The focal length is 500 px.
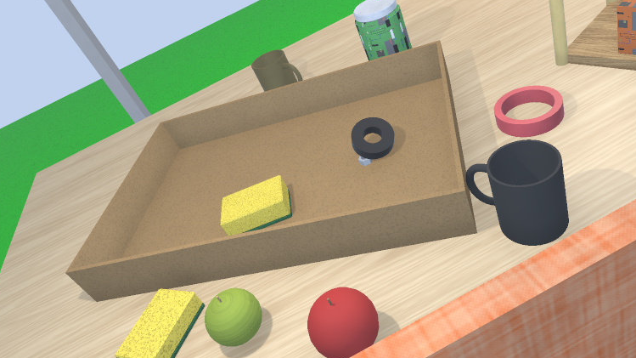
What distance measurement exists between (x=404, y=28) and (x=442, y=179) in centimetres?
35.1

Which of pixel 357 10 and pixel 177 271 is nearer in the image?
pixel 177 271

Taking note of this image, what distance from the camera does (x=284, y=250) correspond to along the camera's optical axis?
0.68 metres

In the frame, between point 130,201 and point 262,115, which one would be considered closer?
point 130,201

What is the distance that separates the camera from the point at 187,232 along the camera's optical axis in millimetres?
854

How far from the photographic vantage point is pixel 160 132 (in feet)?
3.45

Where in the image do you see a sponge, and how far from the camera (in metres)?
(256, 207), 0.766 metres

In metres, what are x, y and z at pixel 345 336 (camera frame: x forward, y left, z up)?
(0.510, -0.028, -0.161)

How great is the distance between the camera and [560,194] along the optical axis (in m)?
0.53

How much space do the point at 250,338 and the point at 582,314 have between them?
440 mm

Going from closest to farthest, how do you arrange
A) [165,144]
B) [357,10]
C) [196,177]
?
[357,10] < [196,177] < [165,144]

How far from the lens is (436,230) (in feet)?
2.04

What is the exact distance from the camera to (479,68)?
2.933ft

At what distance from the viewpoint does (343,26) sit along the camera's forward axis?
128.7 centimetres

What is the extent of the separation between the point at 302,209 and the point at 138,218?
34.3cm

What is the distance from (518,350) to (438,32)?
0.92 m

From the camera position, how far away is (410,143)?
0.80 meters

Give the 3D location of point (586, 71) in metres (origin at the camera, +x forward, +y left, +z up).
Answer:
(0.769, -0.428, 0.171)
